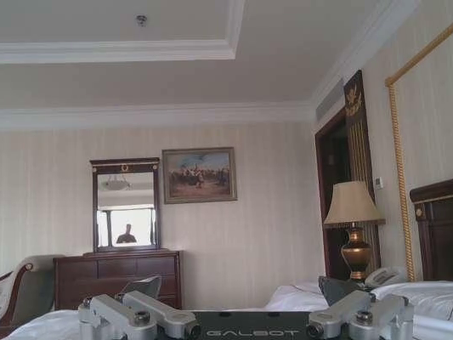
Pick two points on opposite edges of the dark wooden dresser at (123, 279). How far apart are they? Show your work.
True size: about 113.2 cm
Edges: (55, 280), (179, 279)
Size in pixels = sqrt((179 - 55)^2 + (280 - 279)^2) = 124 px
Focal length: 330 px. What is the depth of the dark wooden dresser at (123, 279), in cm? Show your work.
Distance from the camera = focal length * true size / size in pixels = 330 * 113.2 / 124 = 301.3 cm
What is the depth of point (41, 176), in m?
3.598
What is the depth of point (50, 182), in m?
3.598
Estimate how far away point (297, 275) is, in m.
3.642
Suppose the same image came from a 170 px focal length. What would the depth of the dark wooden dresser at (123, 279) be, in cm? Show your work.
Distance from the camera = focal length * true size / size in pixels = 170 * 113.2 / 124 = 155.2 cm
